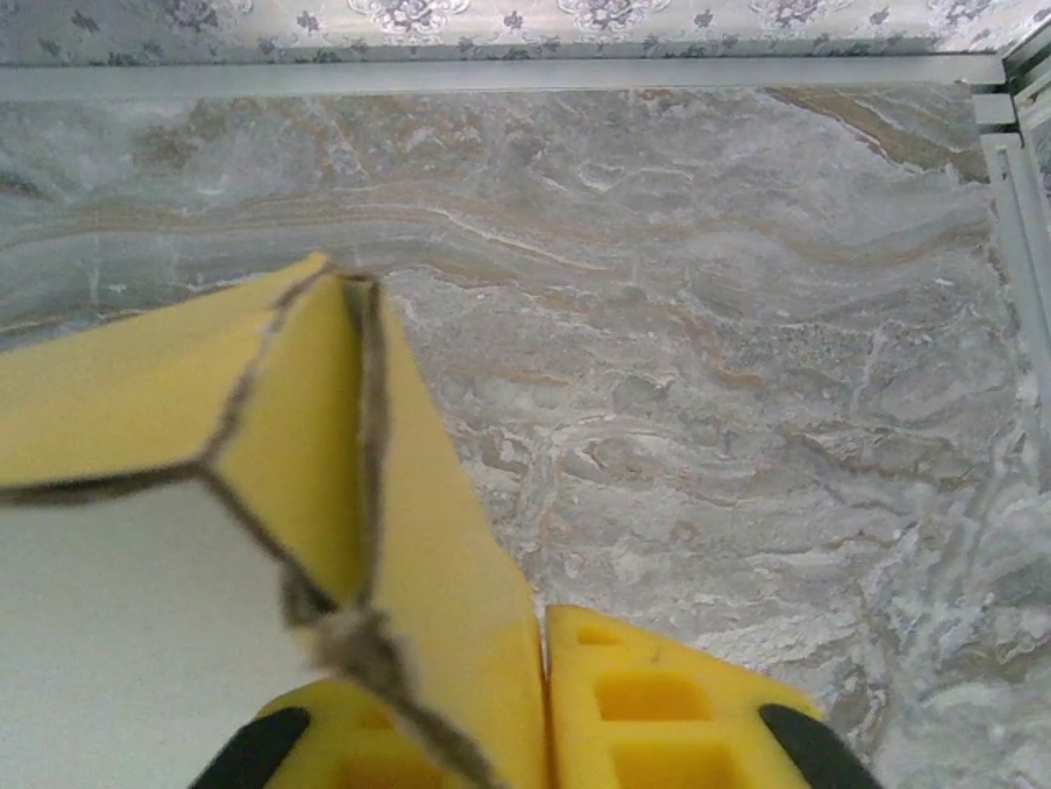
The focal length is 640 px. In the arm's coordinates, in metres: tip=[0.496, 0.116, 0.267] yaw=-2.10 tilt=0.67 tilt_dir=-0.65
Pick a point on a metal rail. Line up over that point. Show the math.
Metal rail: pixel (495, 74)
Spot straight below the gripper: (487, 568)
Gap right in the image ≈ 0.005 m
Gap up in the image ≈ 0.289 m
Image right, in the arm's axes = (cos(yaw), sin(yaw)) = (cos(-2.10), sin(-2.10)) = (-0.505, -0.863)
Image up, in the arm's axes = (-sin(yaw), cos(yaw)) = (0.863, -0.505)
Move = gap right × image right + gap up × image up = 0.005 × (-0.505, -0.863) + 0.289 × (0.863, -0.505) = (0.247, -0.150) m
Target = tip + move = (0.496, 0.116) + (0.247, -0.150) = (0.743, -0.034) m
Length of the move = √(0.247² + (-0.150)²) = 0.289 m
Lined up already (within 0.02 m)? 0.289 ≥ 0.02, so no
